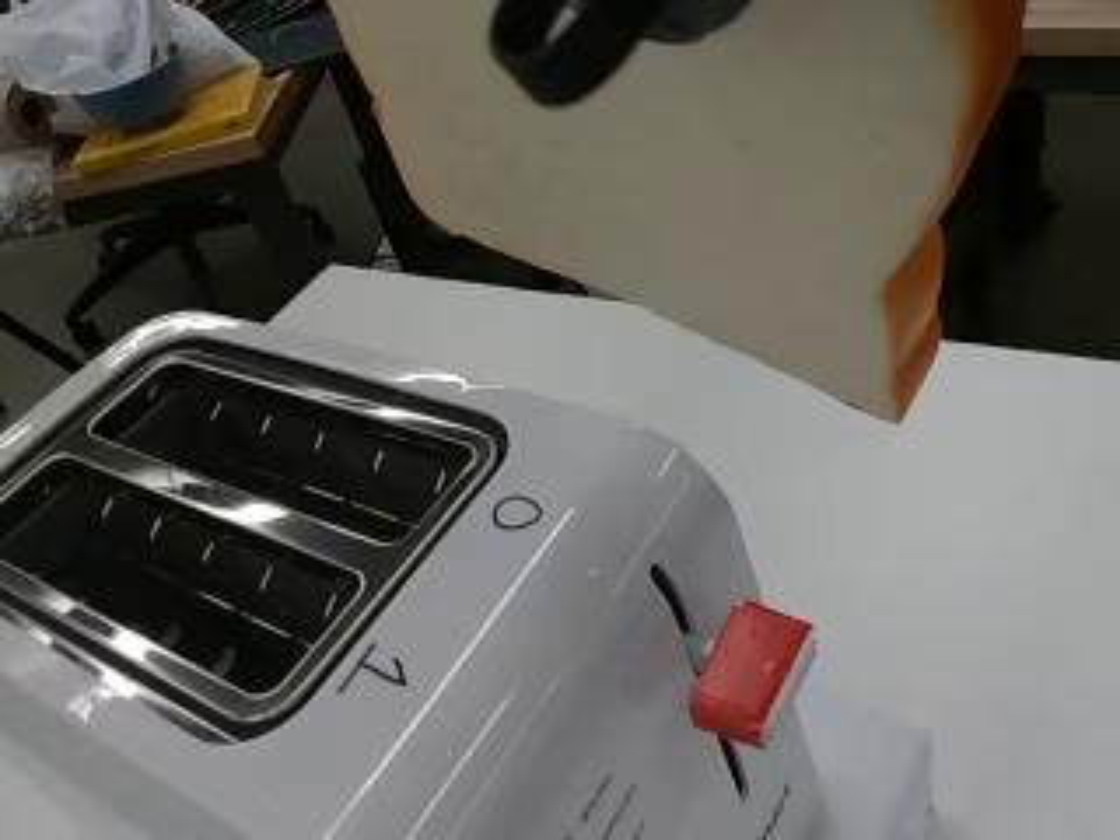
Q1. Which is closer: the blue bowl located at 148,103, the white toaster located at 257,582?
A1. the white toaster

